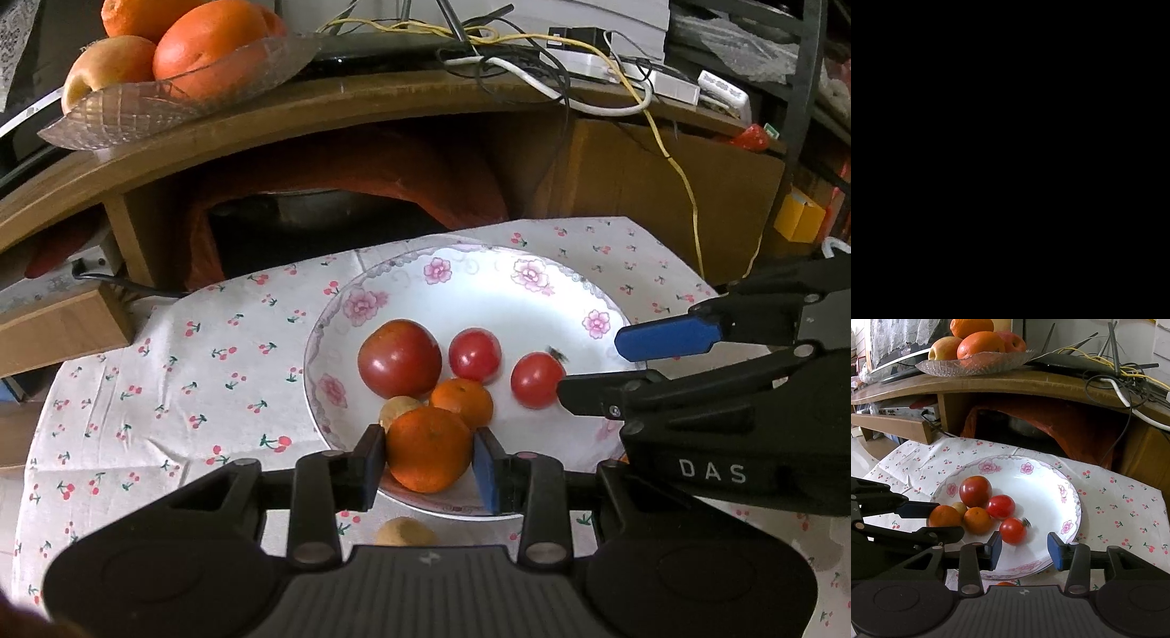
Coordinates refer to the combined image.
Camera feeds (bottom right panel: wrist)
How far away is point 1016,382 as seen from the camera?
25.7 cm

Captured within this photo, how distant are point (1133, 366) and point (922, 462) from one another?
0.545 m

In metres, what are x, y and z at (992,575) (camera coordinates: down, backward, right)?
(0.089, -0.149, -0.018)

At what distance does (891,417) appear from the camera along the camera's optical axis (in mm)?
406

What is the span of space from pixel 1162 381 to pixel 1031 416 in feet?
1.465

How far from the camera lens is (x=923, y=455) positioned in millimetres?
350

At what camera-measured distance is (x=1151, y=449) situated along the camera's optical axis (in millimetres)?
234

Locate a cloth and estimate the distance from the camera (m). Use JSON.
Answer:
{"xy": [1122, 500], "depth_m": 0.235}

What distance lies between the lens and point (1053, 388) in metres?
0.244

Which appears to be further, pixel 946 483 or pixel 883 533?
pixel 946 483

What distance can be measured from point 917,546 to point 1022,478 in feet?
0.587

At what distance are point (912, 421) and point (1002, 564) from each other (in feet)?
1.165

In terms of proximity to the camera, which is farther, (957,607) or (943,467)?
(943,467)

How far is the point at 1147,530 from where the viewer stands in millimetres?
190

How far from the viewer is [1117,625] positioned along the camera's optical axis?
31 mm

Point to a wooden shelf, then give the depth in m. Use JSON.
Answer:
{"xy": [999, 383], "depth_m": 0.265}

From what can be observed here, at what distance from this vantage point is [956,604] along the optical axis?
1.81 inches

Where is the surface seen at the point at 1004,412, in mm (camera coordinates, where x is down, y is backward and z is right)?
(-142, -372, -16)

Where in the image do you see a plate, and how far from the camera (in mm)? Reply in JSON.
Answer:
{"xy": [1069, 496], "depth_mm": 212}

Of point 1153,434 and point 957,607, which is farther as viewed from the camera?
point 1153,434
